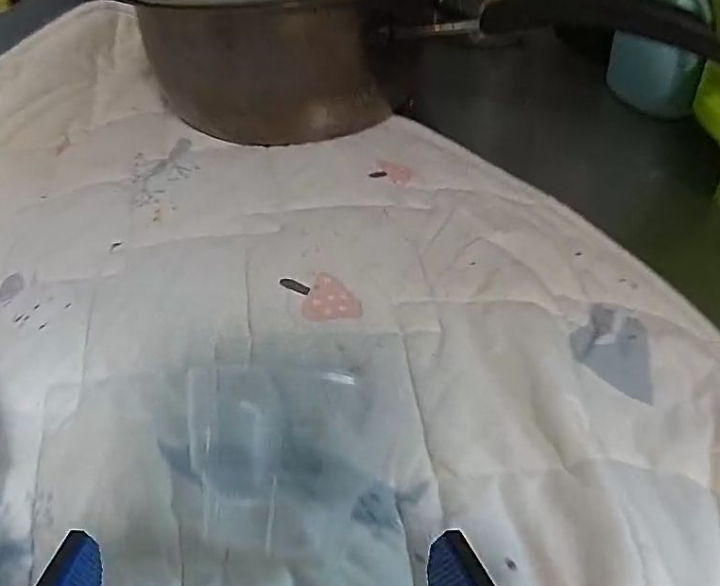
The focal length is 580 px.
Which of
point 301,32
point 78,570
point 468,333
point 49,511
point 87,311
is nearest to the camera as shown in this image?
point 78,570

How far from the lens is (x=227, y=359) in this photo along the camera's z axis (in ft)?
0.738

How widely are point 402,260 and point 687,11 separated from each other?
0.645ft

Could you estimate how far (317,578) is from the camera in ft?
0.545

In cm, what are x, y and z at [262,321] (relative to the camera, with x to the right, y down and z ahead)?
(-4.0, 1.2, 23.7)

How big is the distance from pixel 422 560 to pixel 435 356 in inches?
3.11

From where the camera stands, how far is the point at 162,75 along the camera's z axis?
32.4 centimetres

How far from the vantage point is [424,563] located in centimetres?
16.9

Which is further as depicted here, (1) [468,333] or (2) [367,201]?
(2) [367,201]

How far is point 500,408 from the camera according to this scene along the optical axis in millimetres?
204

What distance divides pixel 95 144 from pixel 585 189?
0.301m

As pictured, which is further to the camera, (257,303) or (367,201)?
(367,201)

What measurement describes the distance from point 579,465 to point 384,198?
0.158m

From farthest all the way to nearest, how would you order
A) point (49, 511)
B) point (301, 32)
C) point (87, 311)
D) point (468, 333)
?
1. point (301, 32)
2. point (87, 311)
3. point (468, 333)
4. point (49, 511)

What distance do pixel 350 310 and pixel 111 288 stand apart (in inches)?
4.48

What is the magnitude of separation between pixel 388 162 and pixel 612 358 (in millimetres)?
155

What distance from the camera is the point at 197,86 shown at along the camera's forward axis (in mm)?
311

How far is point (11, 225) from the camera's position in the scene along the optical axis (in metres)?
0.301

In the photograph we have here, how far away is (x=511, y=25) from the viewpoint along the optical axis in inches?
10.77

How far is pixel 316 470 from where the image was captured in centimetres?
19.2

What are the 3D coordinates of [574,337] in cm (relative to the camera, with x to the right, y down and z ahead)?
(8.8, 1.5, 22.5)

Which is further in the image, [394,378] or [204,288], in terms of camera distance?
[204,288]

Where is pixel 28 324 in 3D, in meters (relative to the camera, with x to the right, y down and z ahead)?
(-0.157, 0.011, 0.246)
